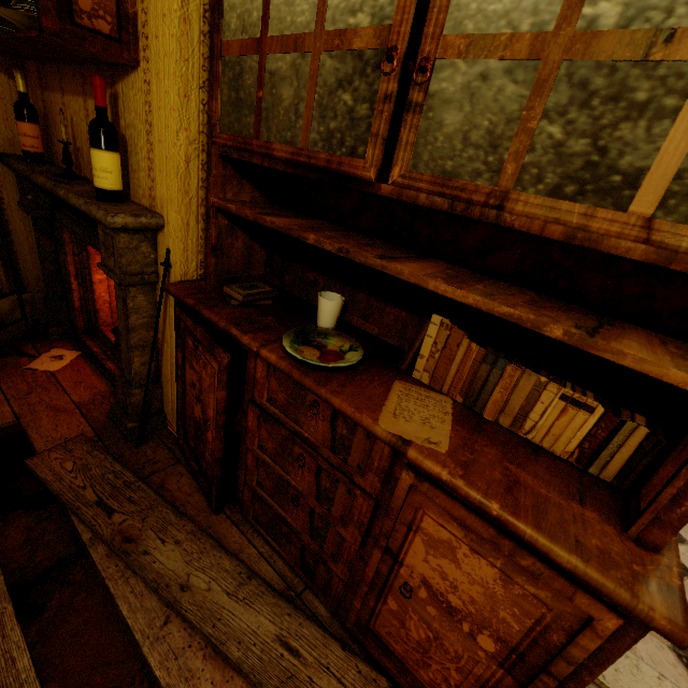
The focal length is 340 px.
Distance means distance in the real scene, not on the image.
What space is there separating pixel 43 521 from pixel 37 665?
56cm

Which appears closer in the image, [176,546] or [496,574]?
[496,574]

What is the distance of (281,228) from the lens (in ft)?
4.09

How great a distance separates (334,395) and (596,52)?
3.11ft

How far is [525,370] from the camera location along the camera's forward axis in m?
1.01

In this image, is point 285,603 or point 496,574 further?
point 285,603

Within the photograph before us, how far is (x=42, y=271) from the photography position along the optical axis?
2.54 m

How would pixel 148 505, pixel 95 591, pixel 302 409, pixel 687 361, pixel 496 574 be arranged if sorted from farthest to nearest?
pixel 148 505 → pixel 95 591 → pixel 302 409 → pixel 496 574 → pixel 687 361

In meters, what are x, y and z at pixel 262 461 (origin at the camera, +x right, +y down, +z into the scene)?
(-0.34, 0.50, 1.46)

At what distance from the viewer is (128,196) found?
1.69 metres

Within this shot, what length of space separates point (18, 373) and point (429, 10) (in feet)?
9.43

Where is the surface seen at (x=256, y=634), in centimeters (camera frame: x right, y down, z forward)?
(-31, 104, 123)

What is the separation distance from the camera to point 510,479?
878mm

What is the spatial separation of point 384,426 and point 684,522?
663 millimetres

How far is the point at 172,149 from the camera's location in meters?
1.37

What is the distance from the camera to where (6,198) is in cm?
236

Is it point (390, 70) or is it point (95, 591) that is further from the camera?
point (95, 591)

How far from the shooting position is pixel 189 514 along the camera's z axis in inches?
63.9

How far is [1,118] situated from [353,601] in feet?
11.1

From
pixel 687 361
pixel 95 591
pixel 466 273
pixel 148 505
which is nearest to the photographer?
pixel 687 361

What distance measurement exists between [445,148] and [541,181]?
0.78 ft

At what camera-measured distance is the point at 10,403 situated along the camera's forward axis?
1.99 metres

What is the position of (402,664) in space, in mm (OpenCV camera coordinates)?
(201, 1100, 1179)
